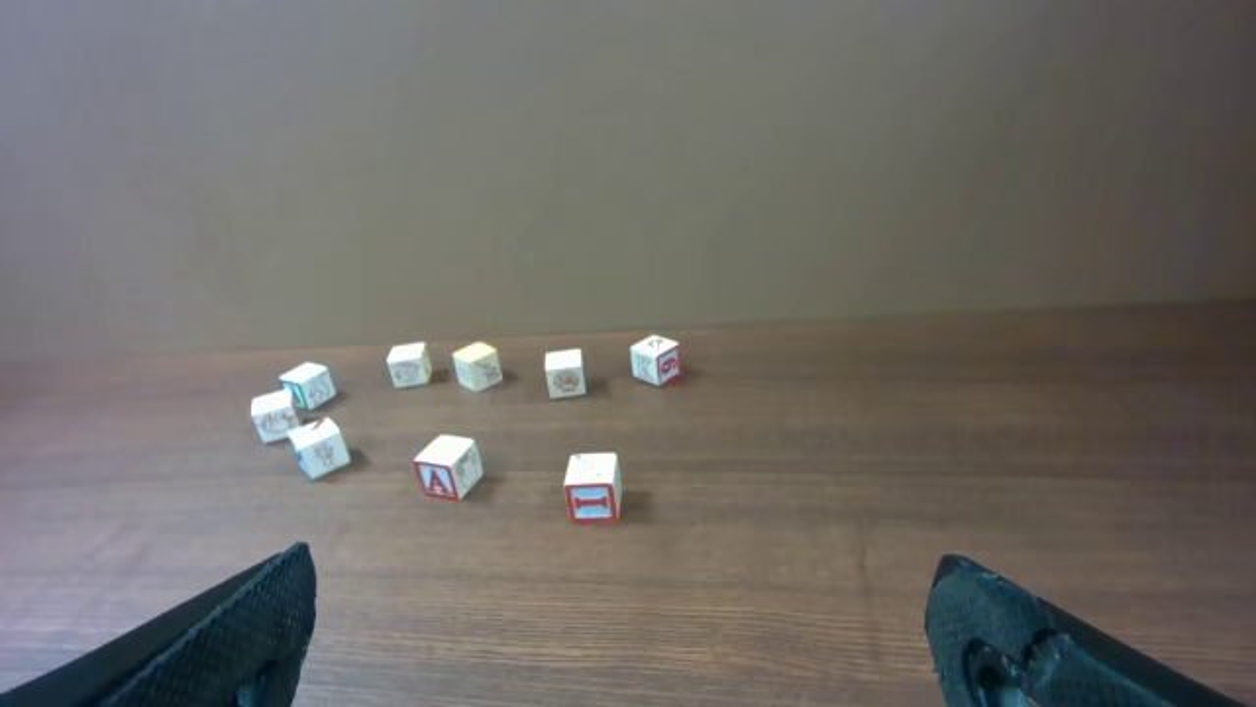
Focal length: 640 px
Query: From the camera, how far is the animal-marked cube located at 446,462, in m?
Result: 0.407 metres from the camera.
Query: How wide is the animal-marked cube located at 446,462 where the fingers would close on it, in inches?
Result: Close to 1.6 inches.
